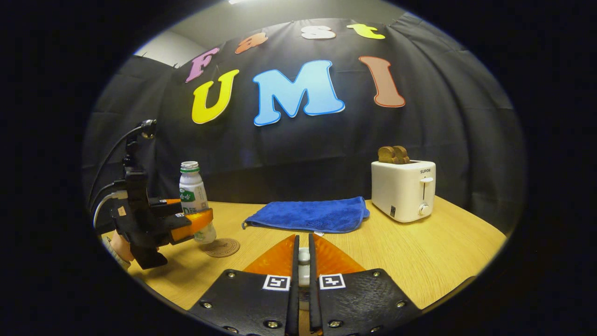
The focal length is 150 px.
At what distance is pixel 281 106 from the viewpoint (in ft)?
1.895

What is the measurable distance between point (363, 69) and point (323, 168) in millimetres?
586

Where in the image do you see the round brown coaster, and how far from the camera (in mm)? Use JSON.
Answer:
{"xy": [221, 248], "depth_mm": 278}

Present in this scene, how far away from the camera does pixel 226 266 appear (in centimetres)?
21.4

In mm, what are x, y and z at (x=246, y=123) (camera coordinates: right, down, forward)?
(-236, -245, 605)

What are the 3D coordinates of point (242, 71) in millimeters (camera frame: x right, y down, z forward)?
(-306, -608, 581)

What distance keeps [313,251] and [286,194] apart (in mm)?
516

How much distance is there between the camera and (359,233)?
0.316 metres

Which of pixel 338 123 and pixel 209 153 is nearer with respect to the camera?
pixel 338 123

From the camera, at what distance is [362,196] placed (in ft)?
1.908

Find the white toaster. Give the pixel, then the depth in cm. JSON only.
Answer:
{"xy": [405, 190], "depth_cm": 29.2}

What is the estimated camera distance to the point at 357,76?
51.6 cm

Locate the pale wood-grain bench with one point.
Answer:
(419,252)

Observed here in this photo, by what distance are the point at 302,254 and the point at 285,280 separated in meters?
0.046

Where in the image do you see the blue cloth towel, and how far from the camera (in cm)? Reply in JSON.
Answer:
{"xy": [308, 215], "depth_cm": 42.5}

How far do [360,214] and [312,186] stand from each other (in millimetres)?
271

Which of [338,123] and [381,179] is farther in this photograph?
[338,123]

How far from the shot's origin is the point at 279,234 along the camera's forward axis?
0.363 metres

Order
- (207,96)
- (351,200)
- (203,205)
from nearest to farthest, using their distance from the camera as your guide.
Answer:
1. (203,205)
2. (351,200)
3. (207,96)

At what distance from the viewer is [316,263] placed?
0.097 m

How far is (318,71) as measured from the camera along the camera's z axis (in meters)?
0.534
